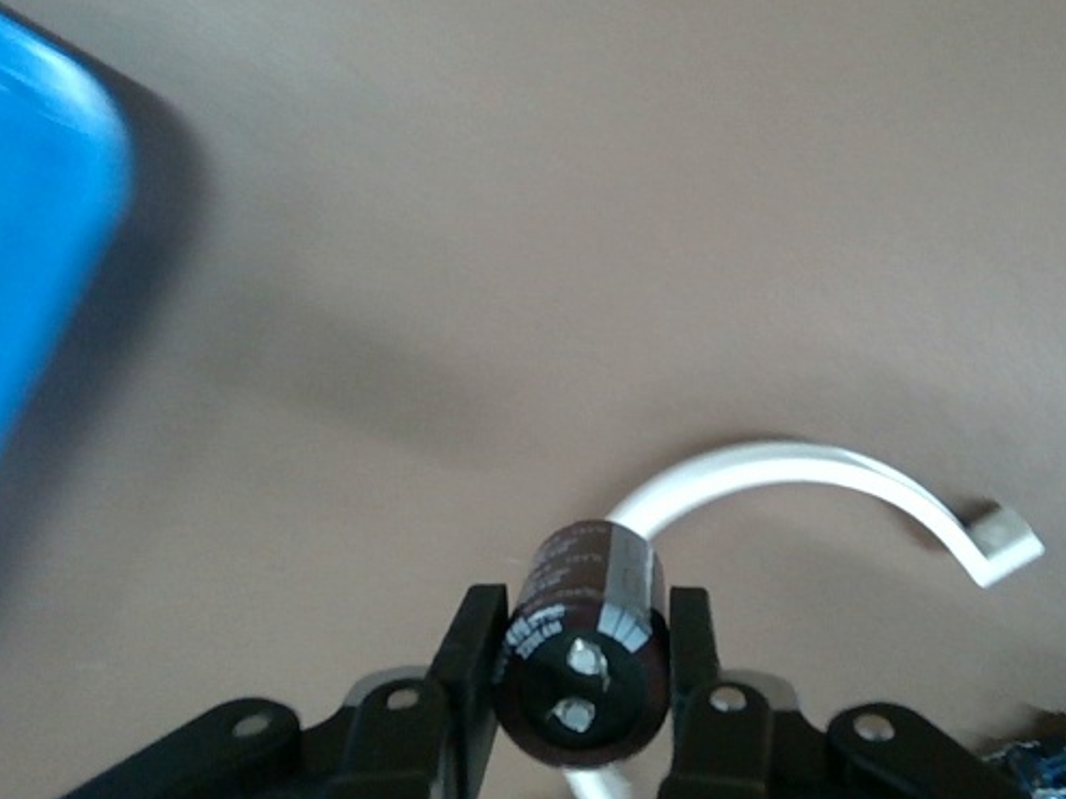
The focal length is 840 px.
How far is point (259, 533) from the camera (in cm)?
29.5
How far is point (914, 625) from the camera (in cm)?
30.3
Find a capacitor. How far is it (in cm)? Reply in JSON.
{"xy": [580, 679], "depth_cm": 12.7}
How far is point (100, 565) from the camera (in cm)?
29.5
